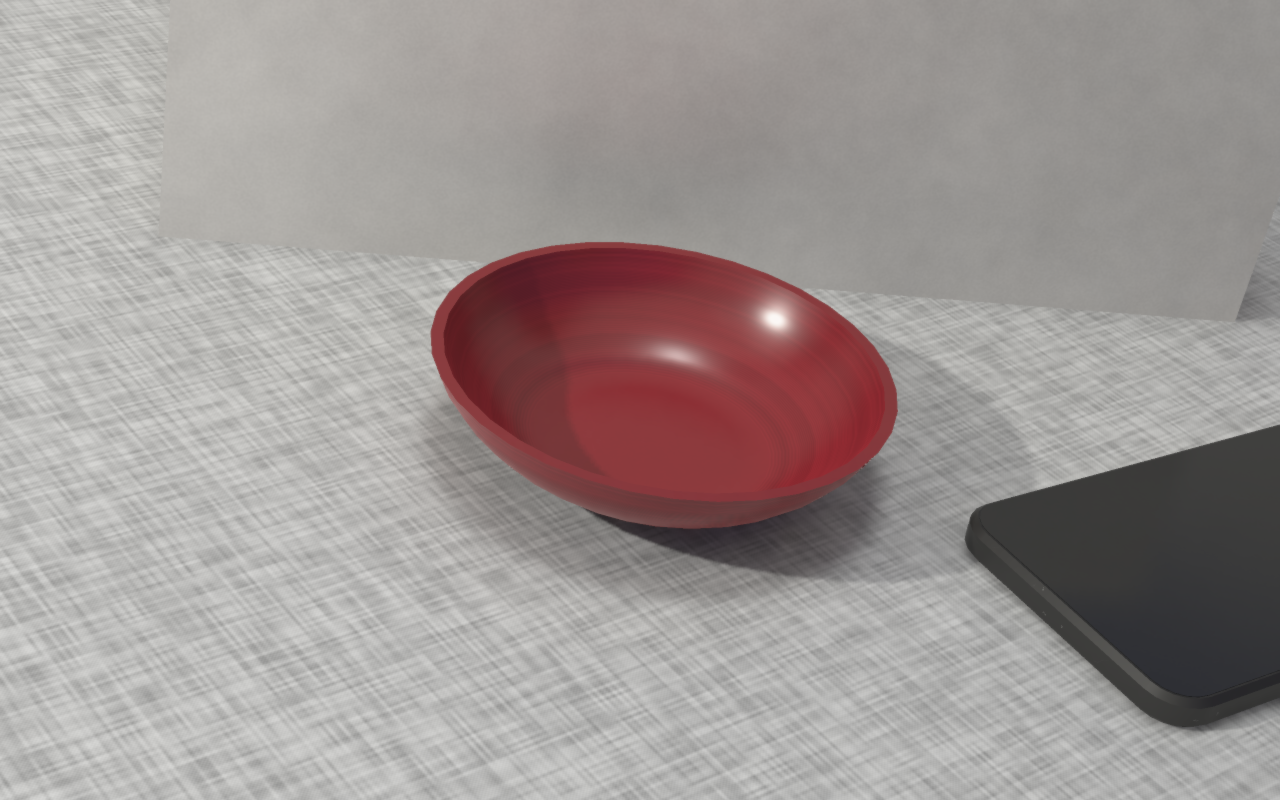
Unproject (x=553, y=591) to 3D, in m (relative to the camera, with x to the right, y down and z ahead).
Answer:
(-0.019, 0.041, 0.484)

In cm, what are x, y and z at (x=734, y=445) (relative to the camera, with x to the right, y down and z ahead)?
(2.3, 1.1, 53.5)

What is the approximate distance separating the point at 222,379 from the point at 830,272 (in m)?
0.17

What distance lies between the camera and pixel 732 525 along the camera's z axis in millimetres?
494

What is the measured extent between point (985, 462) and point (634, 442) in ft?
0.30

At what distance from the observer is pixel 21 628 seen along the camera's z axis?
0.45m

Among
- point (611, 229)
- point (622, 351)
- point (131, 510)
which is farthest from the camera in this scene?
point (611, 229)

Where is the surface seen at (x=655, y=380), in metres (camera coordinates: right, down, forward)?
(0.004, -0.005, 0.554)

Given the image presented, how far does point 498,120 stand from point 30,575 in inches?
7.10

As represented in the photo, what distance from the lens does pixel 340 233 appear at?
1.928 feet

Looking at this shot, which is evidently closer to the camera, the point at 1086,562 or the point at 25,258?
the point at 1086,562

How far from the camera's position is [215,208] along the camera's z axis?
57.9 cm

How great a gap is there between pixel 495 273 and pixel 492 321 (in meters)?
0.01

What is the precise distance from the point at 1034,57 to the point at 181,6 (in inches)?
8.57

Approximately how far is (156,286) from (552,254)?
0.328 ft

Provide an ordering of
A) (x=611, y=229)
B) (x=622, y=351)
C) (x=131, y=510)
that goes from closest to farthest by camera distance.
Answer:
(x=131, y=510), (x=622, y=351), (x=611, y=229)

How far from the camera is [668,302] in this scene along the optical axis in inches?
22.20

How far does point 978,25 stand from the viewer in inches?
22.66

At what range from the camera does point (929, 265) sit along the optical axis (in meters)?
0.61

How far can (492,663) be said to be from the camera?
18.14 inches

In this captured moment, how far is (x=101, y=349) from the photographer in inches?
21.02
